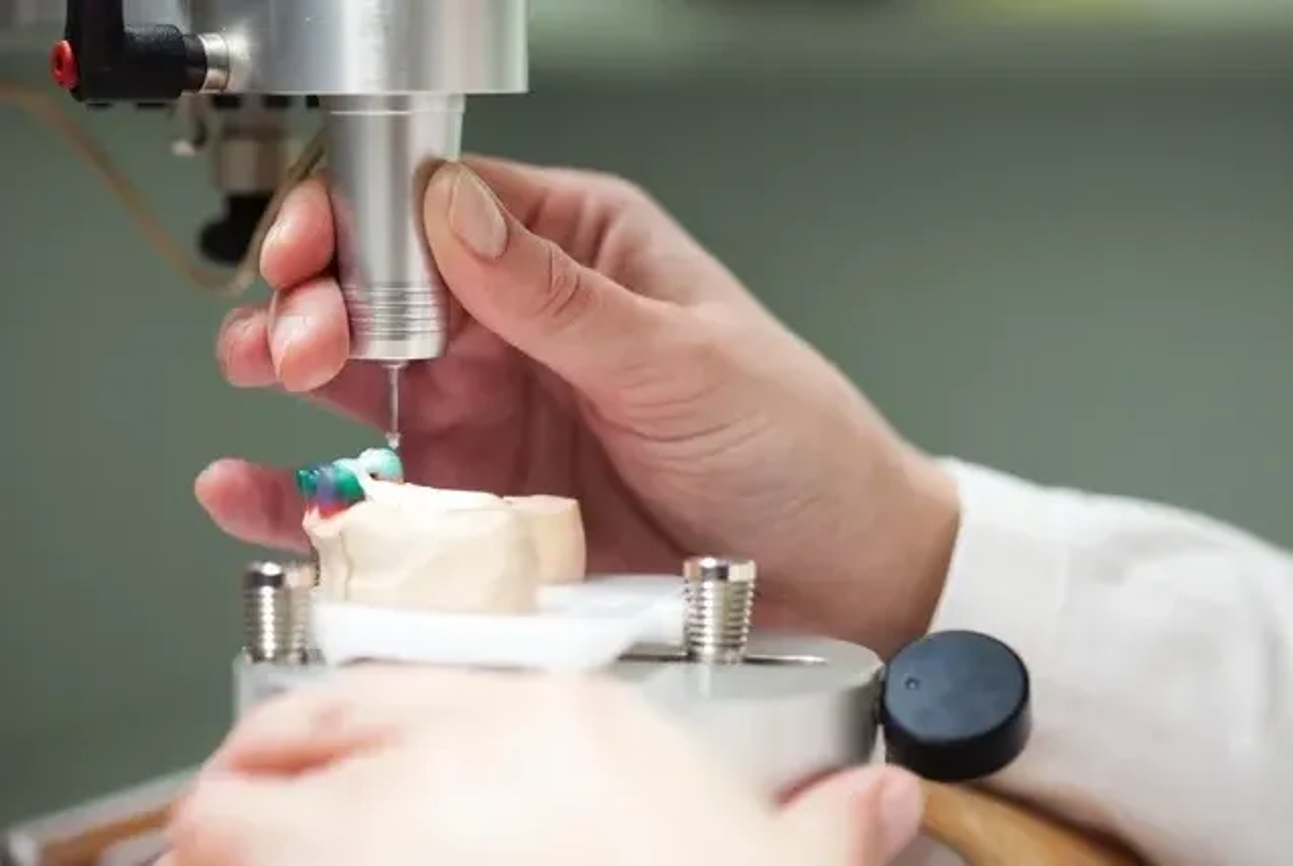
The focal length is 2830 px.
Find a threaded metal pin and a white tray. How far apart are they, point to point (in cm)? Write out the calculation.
Threaded metal pin: at (717, 607), depth ≈ 50.5 cm
White tray: at (512, 641), depth ≈ 47.6 cm
Gap in the image plane ≈ 3.5 cm
Depth gap = 50.5 − 47.6 = 2.9 cm
Total distance = √(gap in the image plane² + depth gap²) = √(3.5² + 2.9²) = 4.5 cm
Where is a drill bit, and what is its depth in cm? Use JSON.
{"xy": [392, 404], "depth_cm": 57.3}
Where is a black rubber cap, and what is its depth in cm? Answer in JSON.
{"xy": [955, 706], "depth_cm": 50.3}
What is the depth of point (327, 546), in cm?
49.2
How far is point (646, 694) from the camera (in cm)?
47.5
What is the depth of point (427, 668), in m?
0.472
